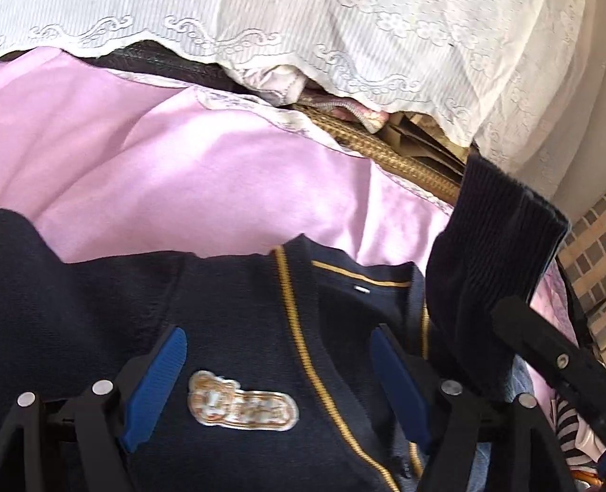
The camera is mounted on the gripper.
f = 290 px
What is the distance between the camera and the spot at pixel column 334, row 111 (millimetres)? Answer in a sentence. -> It's roughly 438 millimetres from the lens.
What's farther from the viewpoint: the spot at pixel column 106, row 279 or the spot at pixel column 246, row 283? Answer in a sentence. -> The more distant is the spot at pixel column 246, row 283.
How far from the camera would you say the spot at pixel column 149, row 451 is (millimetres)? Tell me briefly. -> About 92 millimetres.
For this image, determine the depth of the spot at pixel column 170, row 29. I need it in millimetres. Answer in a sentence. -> I'd say 295 millimetres.
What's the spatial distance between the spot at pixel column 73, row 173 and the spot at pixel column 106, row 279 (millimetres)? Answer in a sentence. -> The distance is about 107 millimetres.
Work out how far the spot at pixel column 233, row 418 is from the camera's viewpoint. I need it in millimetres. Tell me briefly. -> 122 millimetres or so.
